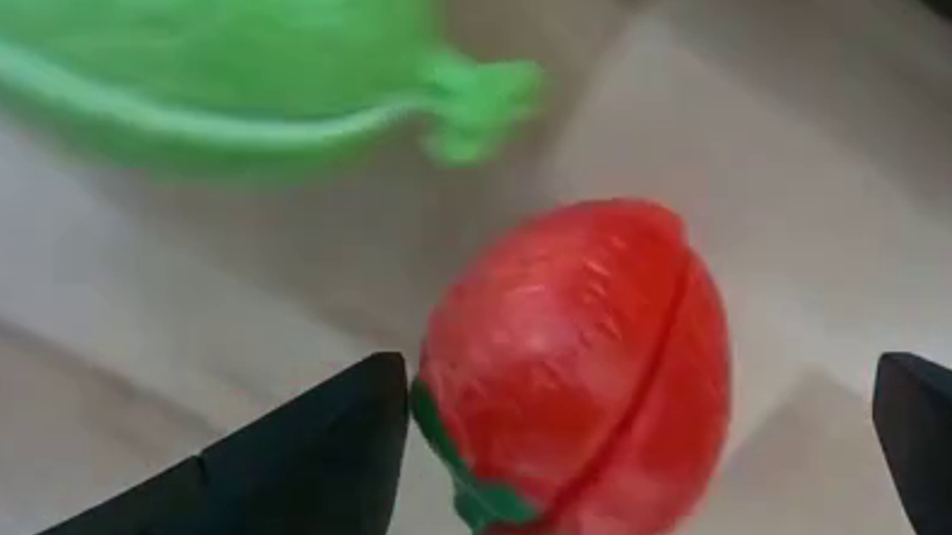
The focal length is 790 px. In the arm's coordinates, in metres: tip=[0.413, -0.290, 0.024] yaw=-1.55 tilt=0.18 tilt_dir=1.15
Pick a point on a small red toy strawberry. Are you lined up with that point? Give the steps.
Small red toy strawberry: at (574, 381)
Where the gripper would land: (665, 386)
Offset right in the image: about -0.009 m
Offset up in the image: about 0.008 m
Image right, in the arm's axes = (cos(yaw), sin(yaw)) = (cos(-1.55), sin(-1.55)) = (0.021, -1.000)
Image up, in the arm's axes = (-sin(yaw), cos(yaw)) = (1.000, 0.021)
Move = offset right * image right + offset up * image up = -0.009 * (0.021, -1.000) + 0.008 * (1.000, 0.021) = (0.008, 0.009) m
New position = tip + move = (0.413, -0.290) + (0.008, 0.009) = (0.421, -0.281) m
Distance to move = sqrt(0.008^2 + 0.009^2) = 0.012 m
Lined up (within 0.02 m)? 0.012 < 0.02, so yes
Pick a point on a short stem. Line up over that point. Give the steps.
Short stem: at (476, 104)
Where the gripper would land: (665, 386)
Offset right in the image: about -0.025 m
Offset up in the image: about 0.039 m
Image right, in the arm's axes = (cos(yaw), sin(yaw)) = (cos(-1.55), sin(-1.55)) = (0.021, -1.000)
Image up, in the arm's axes = (-sin(yaw), cos(yaw)) = (1.000, 0.021)
Move = offset right * image right + offset up * image up = -0.025 * (0.021, -1.000) + 0.039 * (1.000, 0.021) = (0.038, 0.026) m
New position = tip + move = (0.413, -0.290) + (0.038, 0.026) = (0.451, -0.264) m
Distance to move = sqrt(0.038^2 + 0.026^2) = 0.046 m
Lined up to begin with (within 0.02 m)? 0.046 >= 0.02, so no
